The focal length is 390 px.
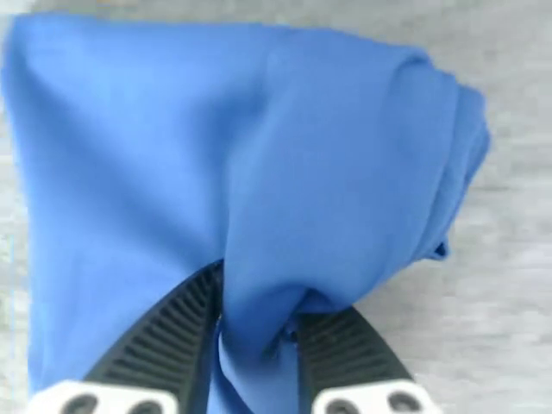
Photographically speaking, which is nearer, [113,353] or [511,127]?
[113,353]

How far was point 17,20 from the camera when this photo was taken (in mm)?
135

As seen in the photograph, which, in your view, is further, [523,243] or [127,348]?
[523,243]

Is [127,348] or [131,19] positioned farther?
[131,19]

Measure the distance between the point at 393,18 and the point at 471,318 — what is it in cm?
12.2

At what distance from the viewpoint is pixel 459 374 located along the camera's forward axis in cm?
17.3

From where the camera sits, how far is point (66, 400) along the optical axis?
7.0 cm

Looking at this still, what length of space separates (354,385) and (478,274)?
102 millimetres

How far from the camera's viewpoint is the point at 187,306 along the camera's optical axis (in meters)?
0.103

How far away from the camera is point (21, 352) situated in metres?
0.181

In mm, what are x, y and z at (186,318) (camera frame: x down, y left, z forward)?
(29, 21, 98)

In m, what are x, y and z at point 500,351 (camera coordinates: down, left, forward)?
(0.063, -0.098, 0.168)

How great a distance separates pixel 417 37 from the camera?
133 millimetres

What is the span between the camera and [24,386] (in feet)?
0.614

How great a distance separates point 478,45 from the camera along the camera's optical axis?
133 mm

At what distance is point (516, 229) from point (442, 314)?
0.145 ft

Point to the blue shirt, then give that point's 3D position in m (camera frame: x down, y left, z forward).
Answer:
(216, 147), at (-0.019, 0.019, 0.133)

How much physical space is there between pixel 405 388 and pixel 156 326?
0.057 m
